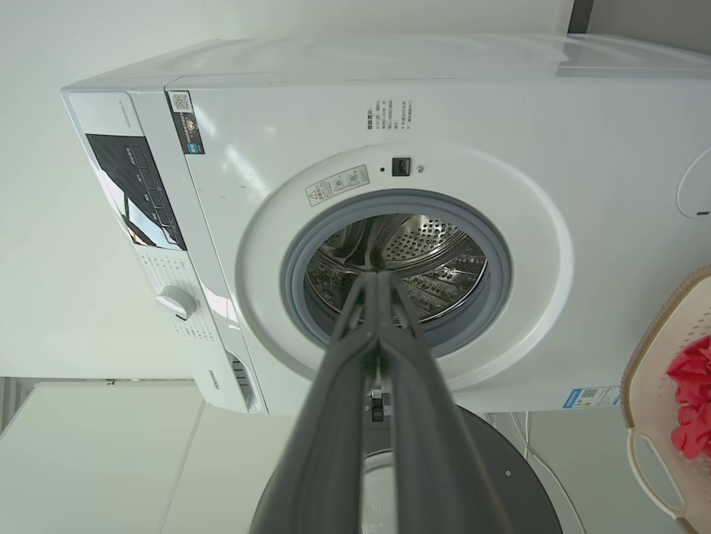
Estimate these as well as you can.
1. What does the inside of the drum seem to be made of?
The drum seems to be made of shiny perforated metal.
2. Calculate the distance from the machine @ (494, 127) to the point at (179, 495). Give it in cm.
142.7 centimetres.
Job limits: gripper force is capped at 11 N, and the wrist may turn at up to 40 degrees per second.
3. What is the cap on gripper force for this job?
The gripper force is capped at 11 N.
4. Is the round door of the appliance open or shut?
open
5. How much more remote from the camera is the point at (313, 317) than the point at (204, 136)? Give it in cm.
20.0 centimetres.
6. Tell me: the point at (517, 209) or the machine @ (494, 127), which is nearer the camera?
The machine @ (494, 127).
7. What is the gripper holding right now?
The gripper doesn't appear to be holding anything.
